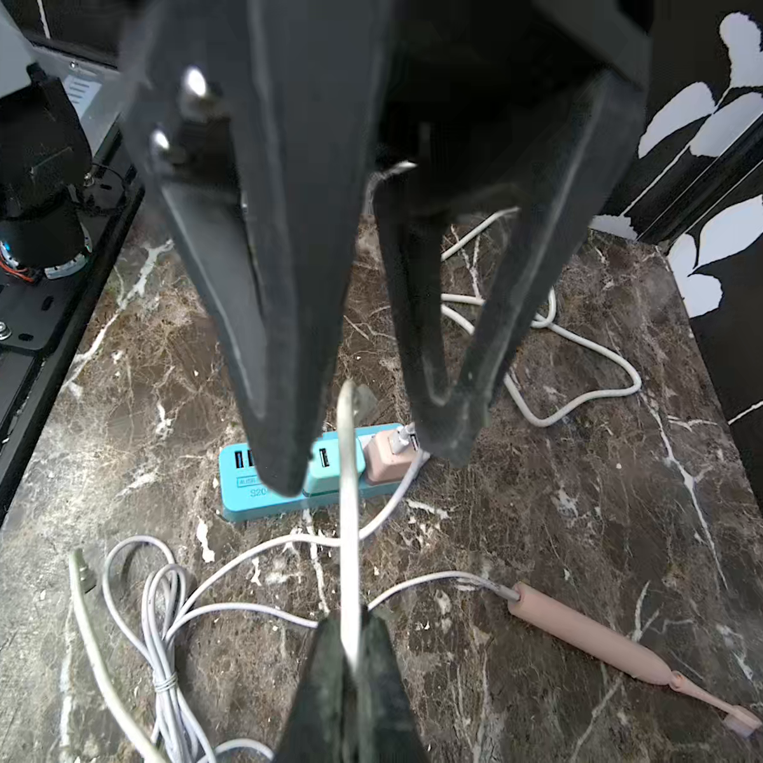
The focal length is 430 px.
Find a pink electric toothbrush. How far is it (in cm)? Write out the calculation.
Pixel: (536, 608)
Opposite edges: (519, 599), (760, 727)
Size in the image = sqrt((760 - 519)^2 + (727 - 599)^2) = 273 px
Real size: about 21.8 cm
Depth = focal length * real size / size in the image = 430 * 21.8 / 273 = 34.3 cm
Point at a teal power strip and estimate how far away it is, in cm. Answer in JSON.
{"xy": [248, 499], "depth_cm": 31.3}
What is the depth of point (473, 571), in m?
0.360
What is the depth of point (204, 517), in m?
0.329
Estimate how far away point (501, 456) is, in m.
0.416
